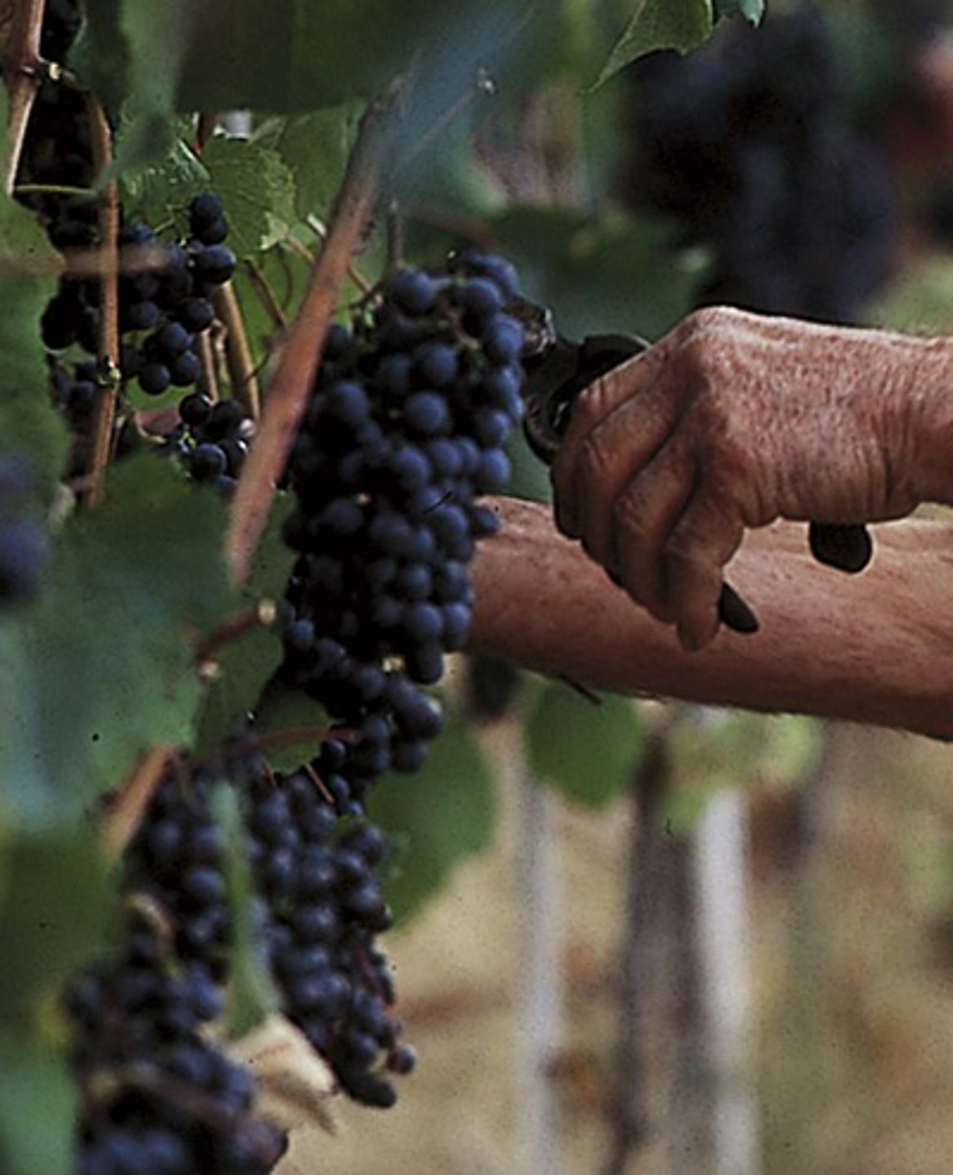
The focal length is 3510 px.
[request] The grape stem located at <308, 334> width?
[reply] 9 mm
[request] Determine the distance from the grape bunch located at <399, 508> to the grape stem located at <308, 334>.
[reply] 134 mm
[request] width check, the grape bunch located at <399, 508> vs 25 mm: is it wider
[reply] yes
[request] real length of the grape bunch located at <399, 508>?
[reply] 169 mm
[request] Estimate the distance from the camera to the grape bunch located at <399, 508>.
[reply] 1025 mm
